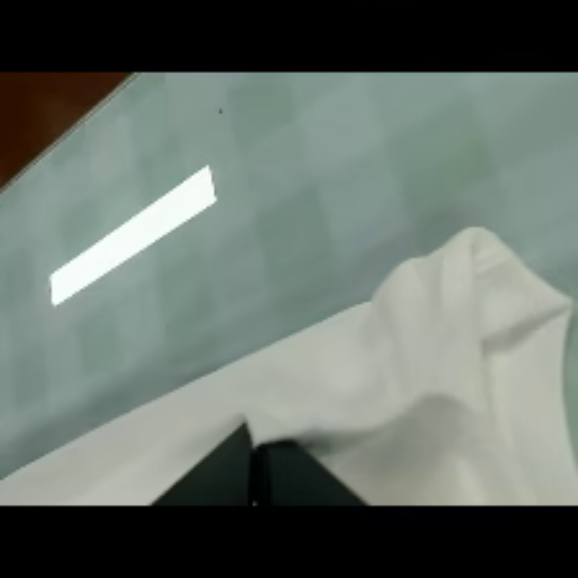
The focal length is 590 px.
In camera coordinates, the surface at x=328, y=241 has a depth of 284 mm.
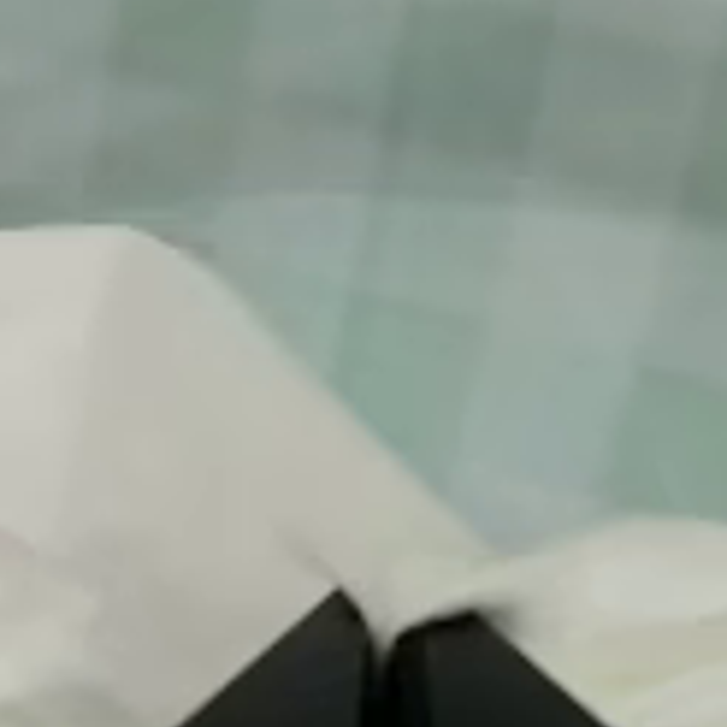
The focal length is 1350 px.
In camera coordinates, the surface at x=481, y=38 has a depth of 341 mm.
